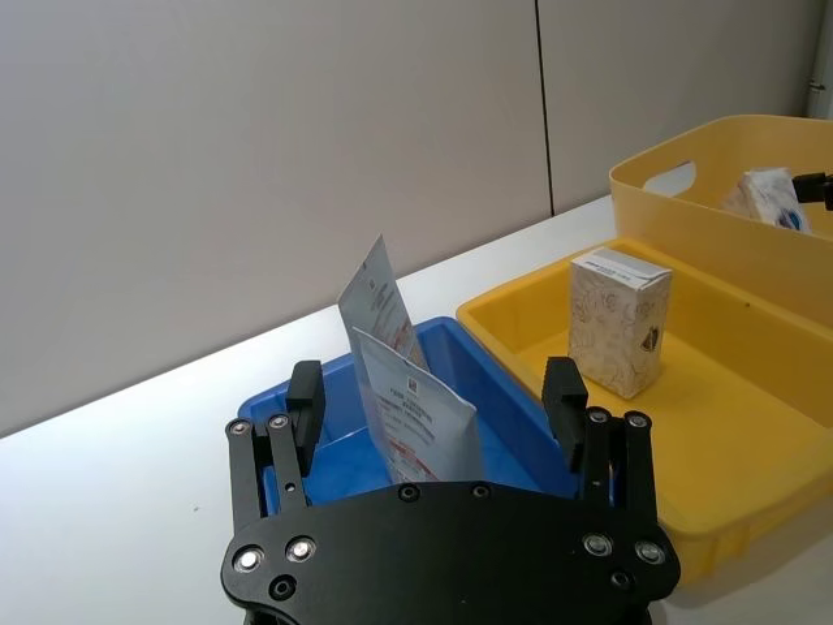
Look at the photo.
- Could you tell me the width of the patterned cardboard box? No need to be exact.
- 7 cm
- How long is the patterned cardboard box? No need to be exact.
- 10 cm
